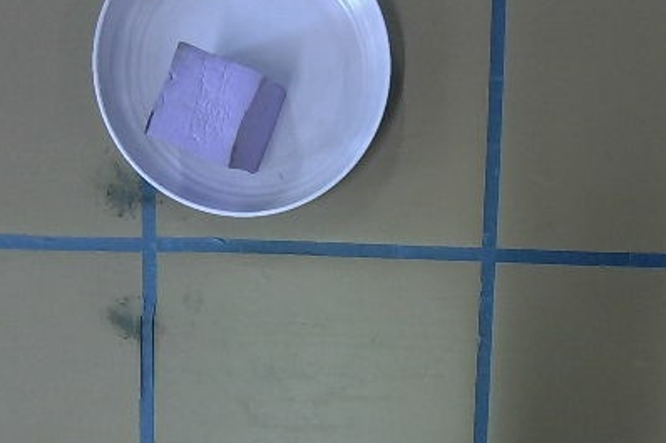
1. How much is the width of the purple block @ (218,109)?
A: 2.9 in B: 5.7 in
A
2. What depth does the camera see the purple block @ (218,109) at?
A: 32.1 in B: 18.8 in
B
